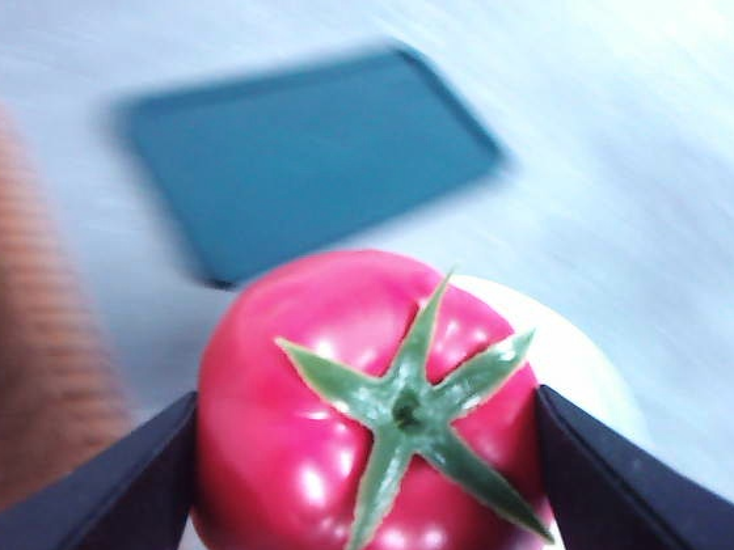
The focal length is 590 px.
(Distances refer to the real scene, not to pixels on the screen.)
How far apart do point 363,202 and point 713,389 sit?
27.6 cm

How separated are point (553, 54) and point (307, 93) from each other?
286 millimetres

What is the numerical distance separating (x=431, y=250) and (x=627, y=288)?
0.510ft

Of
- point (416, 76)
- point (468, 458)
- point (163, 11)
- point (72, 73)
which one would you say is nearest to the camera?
point (468, 458)

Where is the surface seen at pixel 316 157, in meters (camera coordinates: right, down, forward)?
(-0.036, -0.085, 0.426)

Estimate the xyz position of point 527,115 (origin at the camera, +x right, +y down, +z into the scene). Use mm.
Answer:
(144, -143, 531)

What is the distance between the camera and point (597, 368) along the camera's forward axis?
37.9 centimetres

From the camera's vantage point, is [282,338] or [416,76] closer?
[282,338]

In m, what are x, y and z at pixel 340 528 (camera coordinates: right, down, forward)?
(-0.004, 0.038, 0.090)

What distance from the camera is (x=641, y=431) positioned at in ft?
1.244

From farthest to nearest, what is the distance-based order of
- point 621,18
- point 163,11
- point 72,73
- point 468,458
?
point 621,18 → point 163,11 → point 72,73 → point 468,458

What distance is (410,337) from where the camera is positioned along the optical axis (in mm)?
100

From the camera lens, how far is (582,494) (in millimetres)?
99

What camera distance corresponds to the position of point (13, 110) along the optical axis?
379 millimetres

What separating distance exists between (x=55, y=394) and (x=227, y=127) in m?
0.233

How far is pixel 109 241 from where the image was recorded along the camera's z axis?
347 millimetres

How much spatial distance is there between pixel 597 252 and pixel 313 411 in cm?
41.0

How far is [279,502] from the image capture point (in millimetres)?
92

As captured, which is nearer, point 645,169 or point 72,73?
point 72,73

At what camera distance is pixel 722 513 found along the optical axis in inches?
3.01

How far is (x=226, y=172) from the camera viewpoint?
15.59 inches

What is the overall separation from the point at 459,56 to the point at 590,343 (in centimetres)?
29.7

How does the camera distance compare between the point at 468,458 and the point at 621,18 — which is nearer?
the point at 468,458
